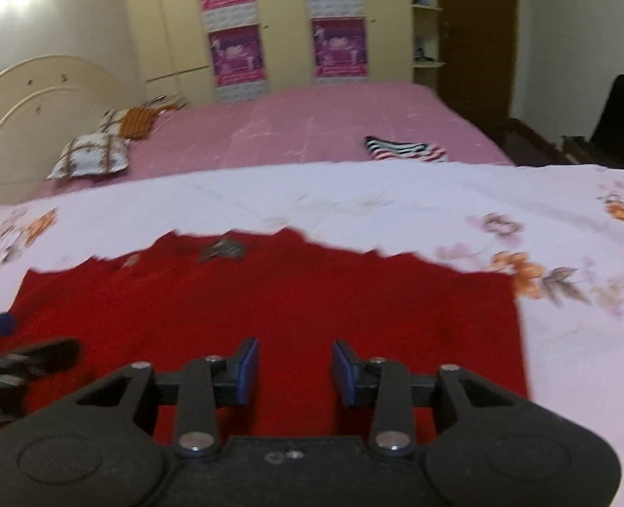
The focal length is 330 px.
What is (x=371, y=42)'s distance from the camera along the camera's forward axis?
6.633ft

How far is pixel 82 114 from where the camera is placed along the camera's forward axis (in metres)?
1.427

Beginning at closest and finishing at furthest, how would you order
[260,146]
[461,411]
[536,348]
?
[461,411] → [536,348] → [260,146]

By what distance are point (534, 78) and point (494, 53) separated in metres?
0.439

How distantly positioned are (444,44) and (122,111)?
2.582 meters

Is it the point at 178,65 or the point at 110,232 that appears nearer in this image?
the point at 110,232

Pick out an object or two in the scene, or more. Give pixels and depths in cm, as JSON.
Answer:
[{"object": "striped folded garment", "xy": [404, 149], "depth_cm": 95.4}, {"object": "pink bed", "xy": [305, 129], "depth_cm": 115.9}, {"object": "white sheet", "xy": [395, 200], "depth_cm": 33.7}]

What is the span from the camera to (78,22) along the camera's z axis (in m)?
1.267

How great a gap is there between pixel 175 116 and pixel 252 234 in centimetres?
191.9

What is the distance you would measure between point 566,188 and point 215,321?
1.454 ft

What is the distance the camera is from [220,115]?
168.9 cm

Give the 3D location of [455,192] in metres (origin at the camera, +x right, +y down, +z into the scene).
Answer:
(0.162, -0.069, 0.345)

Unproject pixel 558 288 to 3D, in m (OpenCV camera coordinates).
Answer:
(0.213, 0.027, 0.226)

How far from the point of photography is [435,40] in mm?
2290

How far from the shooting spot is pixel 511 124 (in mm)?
2681

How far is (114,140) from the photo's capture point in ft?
4.171

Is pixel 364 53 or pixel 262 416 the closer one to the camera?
pixel 262 416

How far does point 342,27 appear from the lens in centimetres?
195.2
